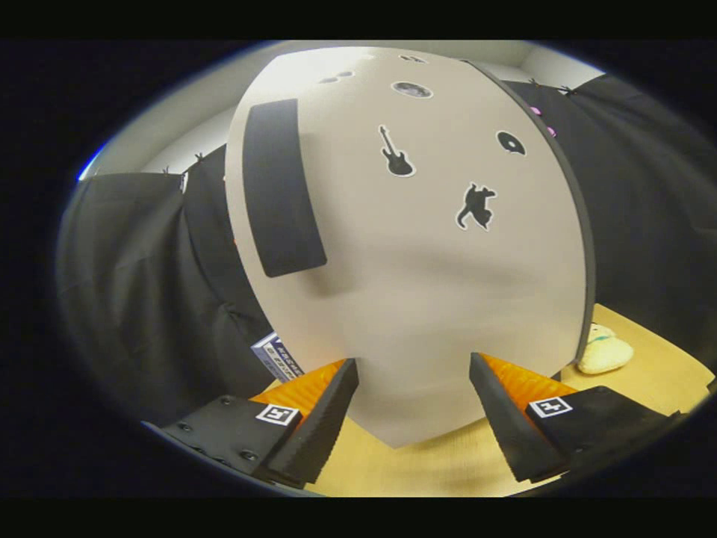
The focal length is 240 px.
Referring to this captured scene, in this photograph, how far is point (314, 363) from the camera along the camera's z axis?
159 mm

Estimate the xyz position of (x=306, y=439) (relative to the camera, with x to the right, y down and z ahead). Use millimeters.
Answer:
(-23, 69, 67)

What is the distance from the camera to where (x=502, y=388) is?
0.09 m

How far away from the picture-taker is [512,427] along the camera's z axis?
0.202 feet

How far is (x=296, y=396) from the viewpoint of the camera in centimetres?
10.2

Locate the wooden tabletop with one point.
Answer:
(403, 471)

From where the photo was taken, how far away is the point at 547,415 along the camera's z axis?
5.3 cm

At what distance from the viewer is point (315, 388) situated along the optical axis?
0.368 ft

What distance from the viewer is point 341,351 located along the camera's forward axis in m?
0.16

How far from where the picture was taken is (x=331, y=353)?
0.16 m

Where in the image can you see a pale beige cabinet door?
[411, 285]

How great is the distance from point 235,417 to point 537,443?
4.37 inches

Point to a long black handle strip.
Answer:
(279, 187)

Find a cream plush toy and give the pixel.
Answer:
(603, 351)

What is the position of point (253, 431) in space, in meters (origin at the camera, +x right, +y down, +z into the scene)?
(-0.042, 0.064, 0.063)
